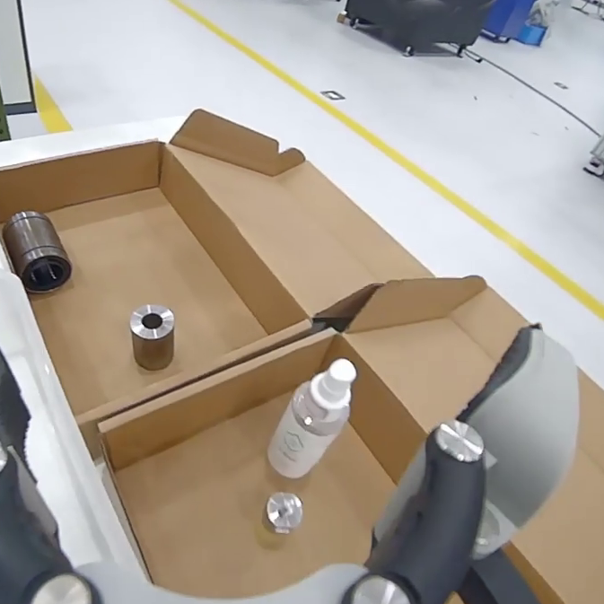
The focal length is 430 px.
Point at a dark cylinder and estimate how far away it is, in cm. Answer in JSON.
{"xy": [38, 249], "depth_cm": 41.2}
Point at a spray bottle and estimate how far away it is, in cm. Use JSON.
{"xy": [303, 423], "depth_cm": 29.0}
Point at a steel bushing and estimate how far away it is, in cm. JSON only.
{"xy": [152, 334], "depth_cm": 37.0}
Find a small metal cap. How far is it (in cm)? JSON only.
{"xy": [281, 512], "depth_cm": 29.8}
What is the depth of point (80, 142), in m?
0.627
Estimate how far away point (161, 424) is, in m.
0.328
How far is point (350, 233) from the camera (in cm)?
58.7
